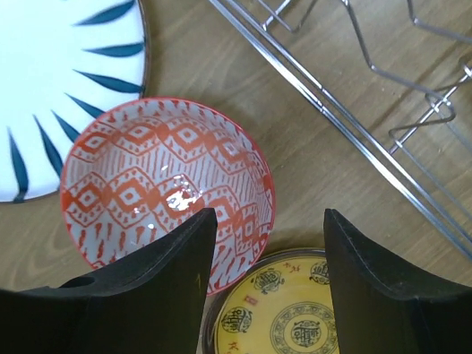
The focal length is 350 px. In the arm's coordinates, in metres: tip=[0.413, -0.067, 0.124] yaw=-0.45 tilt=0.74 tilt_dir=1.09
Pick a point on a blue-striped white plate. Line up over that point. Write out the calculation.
Blue-striped white plate: pixel (72, 54)
Spot straight below the gripper: (271, 195)
Gap right in the picture ≈ -0.127 m
Gap up in the picture ≈ 0.084 m
Picture right, in the arm's axes = (cos(yaw), sin(yaw)) = (cos(-0.45), sin(-0.45)) = (0.900, -0.435)
Picture up, in the arm's axes = (-sin(yaw), cos(yaw)) = (0.435, 0.900)
Move = gap right × picture right + gap up × picture up = -0.127 × (0.900, -0.435) + 0.084 × (0.435, 0.900) = (-0.078, 0.131) m
New position = tip + move = (0.413, -0.067) + (-0.078, 0.131) = (0.335, 0.064) m
Length of the move = √((-0.078)² + 0.131²) = 0.152 m
Lined up to begin with (within 0.02 m)? 0.152 ≥ 0.02, so no
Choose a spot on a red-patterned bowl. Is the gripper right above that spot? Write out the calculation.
Red-patterned bowl: pixel (158, 159)
Spot straight below the gripper: (271, 195)
Gap right in the picture ≈ -0.074 m
Gap up in the picture ≈ 0.016 m
Picture right, in the arm's axes = (cos(yaw), sin(yaw)) = (cos(-0.45), sin(-0.45)) = (0.900, -0.435)
Picture up, in the arm's axes = (-sin(yaw), cos(yaw)) = (0.435, 0.900)
Move = gap right × picture right + gap up × picture up = -0.074 × (0.900, -0.435) + 0.016 × (0.435, 0.900) = (-0.060, 0.047) m
New position = tip + move = (0.413, -0.067) + (-0.060, 0.047) = (0.353, -0.020) m
Length of the move = √((-0.060)² + 0.047²) = 0.076 m
Lined up (within 0.02 m)? 0.076 ≥ 0.02, so no
